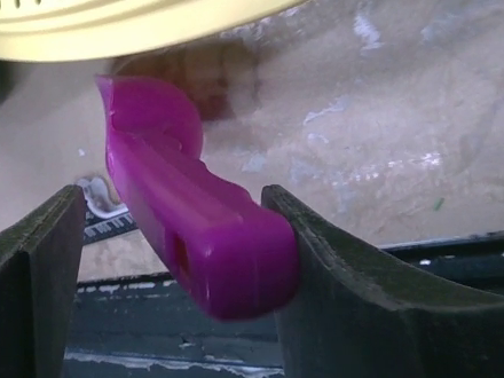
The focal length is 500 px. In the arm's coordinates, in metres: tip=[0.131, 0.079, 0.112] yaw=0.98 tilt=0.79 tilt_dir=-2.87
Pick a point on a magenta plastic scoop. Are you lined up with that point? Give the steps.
Magenta plastic scoop: pixel (223, 243)
Spot straight below the gripper: (172, 193)
Error right in the image: about 0.035 m
Error up in the image: about 0.013 m (measured in the arm's xy plane; from this camera angle, the point appears below the landing spot)
Image right, in the arm's axes = (cos(yaw), sin(yaw)) = (cos(0.98), sin(0.98)) = (0.557, 0.830)
Image up, in the arm's axes = (-sin(yaw), cos(yaw)) = (-0.830, 0.557)
Move = error right * image right + error up * image up = 0.035 * (0.557, 0.830) + 0.013 * (-0.830, 0.557) = (0.009, 0.036) m
New position = tip + move = (0.131, 0.079) + (0.009, 0.036) = (0.140, 0.115) m
Distance to move = sqrt(0.009^2 + 0.036^2) = 0.037 m
Lined up (within 0.02 m)? 0.037 >= 0.02, so no
